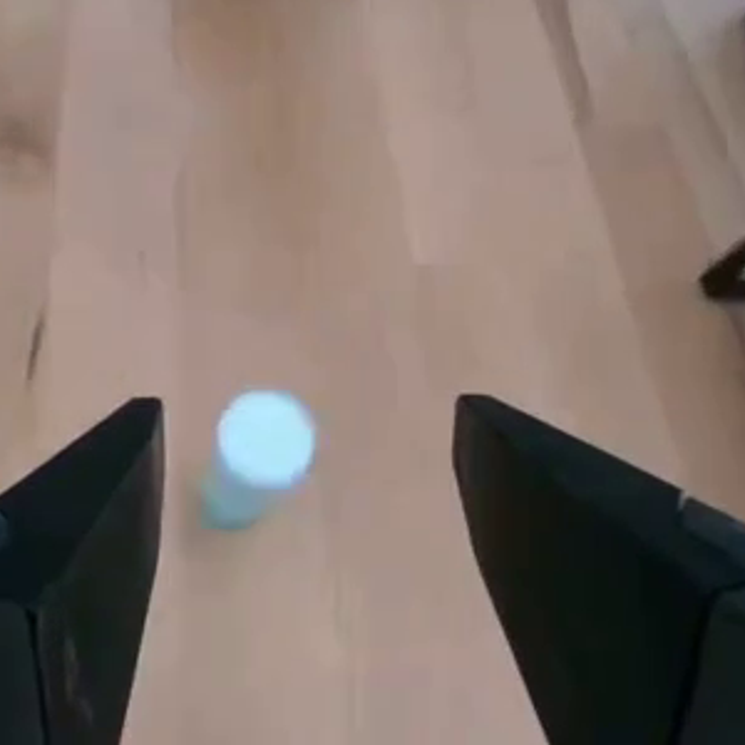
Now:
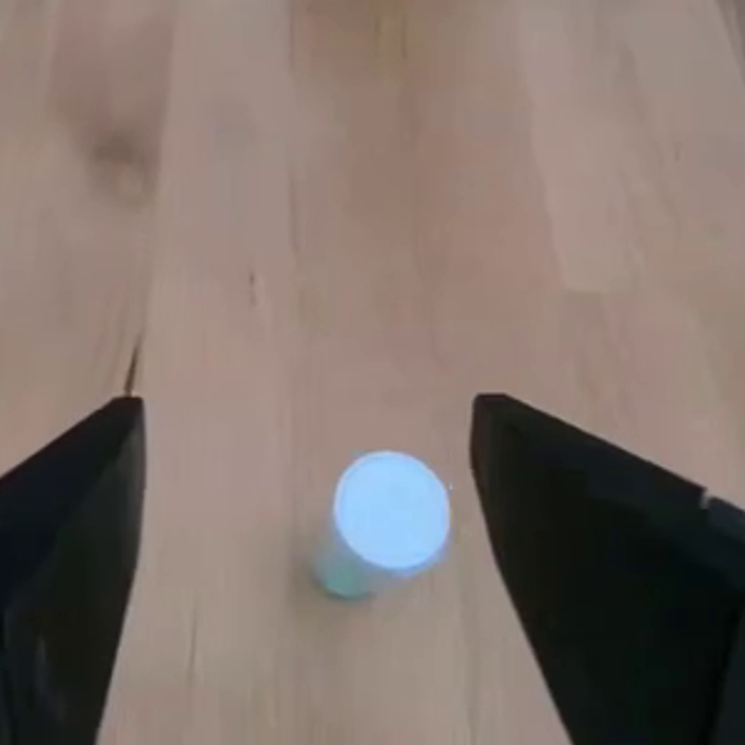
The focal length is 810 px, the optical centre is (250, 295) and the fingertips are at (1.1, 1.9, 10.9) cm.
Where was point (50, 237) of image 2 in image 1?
out of view
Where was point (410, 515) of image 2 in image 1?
[284, 443]
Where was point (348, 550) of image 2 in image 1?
[234, 481]
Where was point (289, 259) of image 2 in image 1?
[174, 241]
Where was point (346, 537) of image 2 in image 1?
[233, 461]
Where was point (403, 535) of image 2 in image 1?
[277, 460]
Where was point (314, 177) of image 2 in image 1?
[197, 166]
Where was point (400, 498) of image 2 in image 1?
[275, 430]
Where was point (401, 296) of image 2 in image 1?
[274, 269]
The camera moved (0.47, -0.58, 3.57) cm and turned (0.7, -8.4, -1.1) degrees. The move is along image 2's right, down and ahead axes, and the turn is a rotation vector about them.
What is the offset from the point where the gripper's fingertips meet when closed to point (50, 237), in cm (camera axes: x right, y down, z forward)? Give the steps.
In image 1: out of view, so can't triangulate
Depth ≈ 28.0 cm
Right of the camera = (x − centre x) × depth / focal length = (50 − 250) × 28.0 / 810 = -6.9 cm
Down from the camera = (y − centre y) × depth / focal length = (237 − 295) × 28.0 / 810 = -2.0 cm
From the fingertips = (right, down, depth) − fingertips = (-6.9, -2.0, 28.0) − (1.1, 1.9, 10.9) = (-8.0, -3.9, 17.1) cm
If I closed now, would that point be between the fingertips? no
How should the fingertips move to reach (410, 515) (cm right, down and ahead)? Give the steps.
In image 1: (284, 443)
Lens distortion: small
With the camera's turn undone = (284, 443) rotated by (-0.7, 8.4, 1.1) degrees = (402, 458)
Disparity in y = 458 − 515 = -57 px
Pixels from centre = 458 − 295 = 163 px
Depth = (focal length × move down − pixels from centre × move ahead) / disparity = (810 × (-0.58) − 163 × 3.57) / (-57) = (-469.8 − 581.91) / (-57) = -1051.71 / (-57) = 18.5 cm
Right of the camera = (x − centre x) × depth / focal length = (410 − 250) × 18.5 / 810 = 3.7 cm
Down from the camera = (y − centre y) × depth / focal length = (515 − 295) × 18.5 / 810 = 5.0 cm
From the fingertips = (right, down, depth) − fingertips = (3.7, 5.0, 18.5) − (1.1, 1.9, 10.9) = (2.6, 3.1, 7.6) cm
If I closed now, would that point be between the fingertips? no
